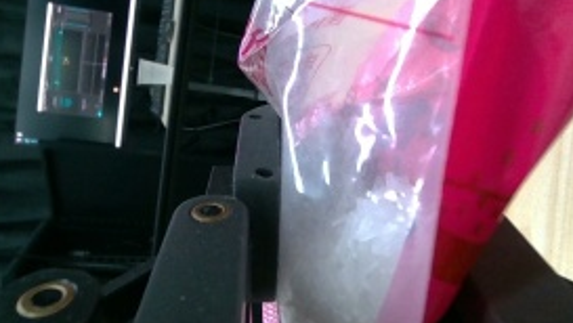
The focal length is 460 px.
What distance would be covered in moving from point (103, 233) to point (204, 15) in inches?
35.27

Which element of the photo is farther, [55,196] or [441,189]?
[55,196]

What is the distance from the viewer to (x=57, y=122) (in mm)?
1477

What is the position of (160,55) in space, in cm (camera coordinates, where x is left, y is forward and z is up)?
(39.4, 141.3, 33.3)

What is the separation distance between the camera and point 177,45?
1145 millimetres

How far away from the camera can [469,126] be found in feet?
0.179

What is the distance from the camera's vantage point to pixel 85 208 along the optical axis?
1.674 metres

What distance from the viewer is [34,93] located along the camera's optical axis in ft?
4.756

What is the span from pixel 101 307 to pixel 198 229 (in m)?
0.018

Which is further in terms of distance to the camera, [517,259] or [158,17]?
[158,17]

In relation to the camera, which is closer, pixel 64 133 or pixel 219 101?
pixel 64 133

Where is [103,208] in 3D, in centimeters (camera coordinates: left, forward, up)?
(67.6, 168.8, -17.4)

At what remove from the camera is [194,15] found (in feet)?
3.704

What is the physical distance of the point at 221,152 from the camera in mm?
1697

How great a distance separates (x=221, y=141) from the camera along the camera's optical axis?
1.693 meters

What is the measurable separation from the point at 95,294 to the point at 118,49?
157.1 cm

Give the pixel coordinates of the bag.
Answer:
(406, 135)

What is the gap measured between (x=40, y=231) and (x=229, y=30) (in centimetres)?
101.6
